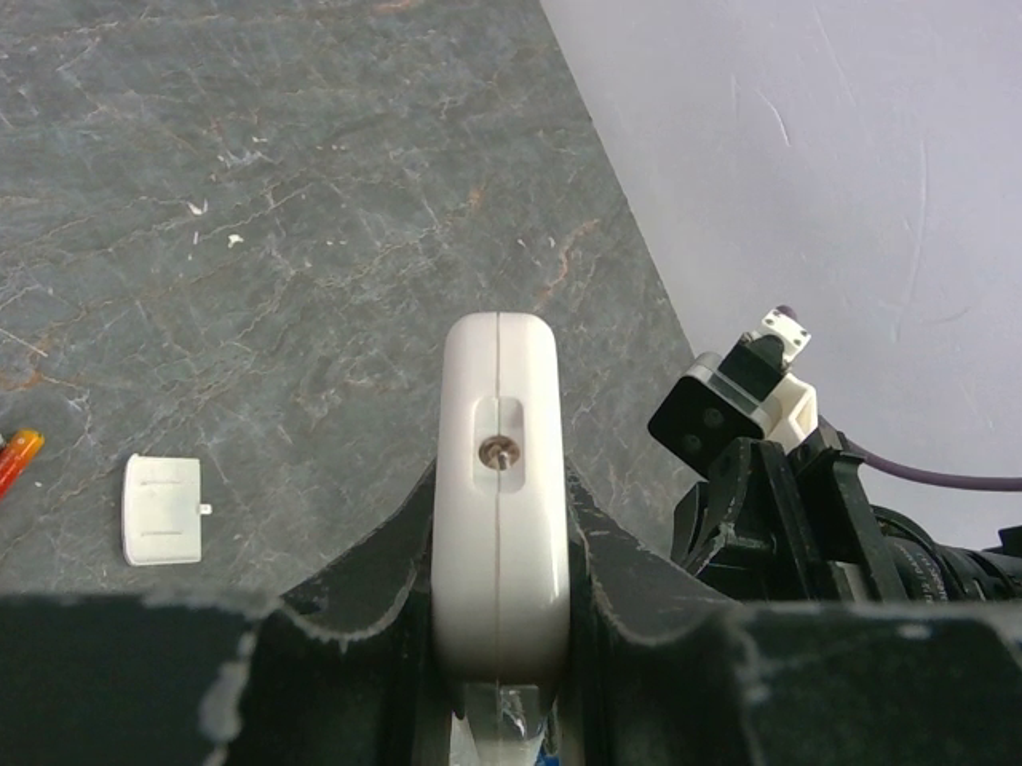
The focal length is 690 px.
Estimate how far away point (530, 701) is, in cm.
8.9
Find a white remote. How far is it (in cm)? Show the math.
Position in the image: (502, 495)
Edges: (500, 313), (500, 685)
Size in pixels = 685 - 313 = 372 px
Physical size ≈ 5.0 cm
Distance = focal length * physical size / size in pixels = 690 * 5.0 / 372 = 9.3 cm
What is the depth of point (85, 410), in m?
0.303
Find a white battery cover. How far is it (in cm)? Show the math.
Position in the image: (163, 508)
Edges: (166, 457), (166, 564)
Size in pixels = 564 - 457 = 107 px
Physical size ≈ 4.9 cm
Distance = focal length * physical size / size in pixels = 690 * 4.9 / 107 = 31.6 cm
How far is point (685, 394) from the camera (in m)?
0.285
